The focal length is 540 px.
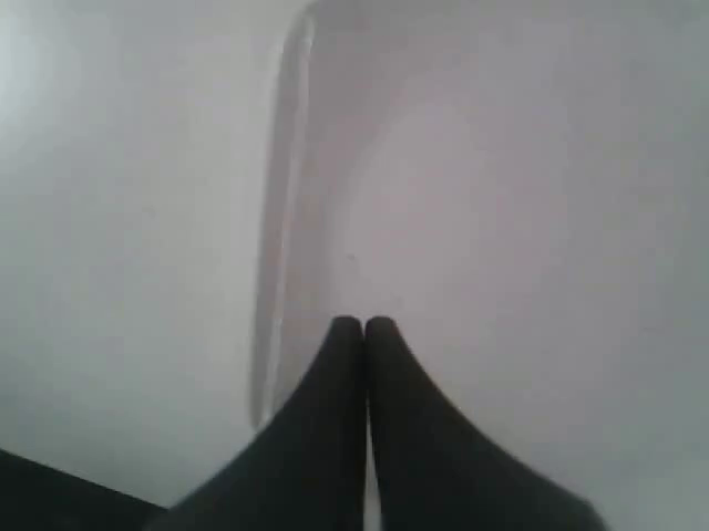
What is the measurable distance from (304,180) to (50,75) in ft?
0.551

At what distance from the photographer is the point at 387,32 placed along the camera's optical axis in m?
0.232

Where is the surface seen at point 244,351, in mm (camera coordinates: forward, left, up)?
(293, 58, -57)

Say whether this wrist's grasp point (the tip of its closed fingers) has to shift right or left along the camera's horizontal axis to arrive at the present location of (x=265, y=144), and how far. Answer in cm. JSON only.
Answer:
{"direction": "left", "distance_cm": 4.2}

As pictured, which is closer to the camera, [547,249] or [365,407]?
[365,407]

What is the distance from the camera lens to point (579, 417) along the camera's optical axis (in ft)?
0.766

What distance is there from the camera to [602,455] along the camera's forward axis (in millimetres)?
233

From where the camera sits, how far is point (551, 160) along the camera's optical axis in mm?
218

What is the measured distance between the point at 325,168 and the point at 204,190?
0.234 feet

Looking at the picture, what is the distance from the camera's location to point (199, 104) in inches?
10.90

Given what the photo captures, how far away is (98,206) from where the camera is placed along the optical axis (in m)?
0.313

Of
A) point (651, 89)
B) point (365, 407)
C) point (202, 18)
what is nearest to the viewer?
point (365, 407)

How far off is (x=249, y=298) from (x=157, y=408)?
99 mm

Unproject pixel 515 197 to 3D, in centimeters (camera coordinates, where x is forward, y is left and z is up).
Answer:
(22.6, -6.7, 1.9)

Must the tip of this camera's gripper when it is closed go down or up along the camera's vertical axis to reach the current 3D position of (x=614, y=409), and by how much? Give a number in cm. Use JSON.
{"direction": "down", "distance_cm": 3.7}

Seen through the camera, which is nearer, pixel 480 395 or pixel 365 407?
pixel 365 407

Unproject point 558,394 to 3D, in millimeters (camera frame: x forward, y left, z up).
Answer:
(235, -88, -64)

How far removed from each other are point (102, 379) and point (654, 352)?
0.299 metres

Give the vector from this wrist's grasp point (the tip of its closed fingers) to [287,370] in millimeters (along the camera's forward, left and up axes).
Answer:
(165, 34, -34)

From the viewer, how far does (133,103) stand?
0.957 feet

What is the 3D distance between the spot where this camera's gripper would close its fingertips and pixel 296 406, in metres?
0.031

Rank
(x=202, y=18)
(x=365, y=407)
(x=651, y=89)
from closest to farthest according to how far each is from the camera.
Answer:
1. (x=365, y=407)
2. (x=651, y=89)
3. (x=202, y=18)

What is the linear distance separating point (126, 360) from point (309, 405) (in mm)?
271

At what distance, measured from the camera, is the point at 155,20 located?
27.9cm

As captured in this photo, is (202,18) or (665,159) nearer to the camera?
(665,159)

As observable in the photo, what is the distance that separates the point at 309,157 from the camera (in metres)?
0.256

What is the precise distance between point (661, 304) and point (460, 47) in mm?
129
